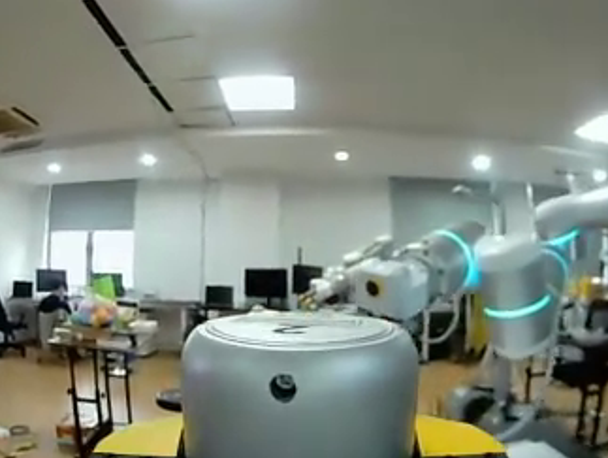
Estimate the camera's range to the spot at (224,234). about 4.68 meters
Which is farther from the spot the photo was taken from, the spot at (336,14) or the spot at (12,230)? the spot at (12,230)
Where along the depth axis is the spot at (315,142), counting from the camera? about 4.18 meters
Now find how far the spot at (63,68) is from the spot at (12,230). about 3.11 meters
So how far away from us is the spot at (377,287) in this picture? about 0.50 meters
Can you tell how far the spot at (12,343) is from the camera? about 3.94 meters
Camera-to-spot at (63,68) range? about 2.46 meters
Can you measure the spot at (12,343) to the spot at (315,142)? about 4.52 meters
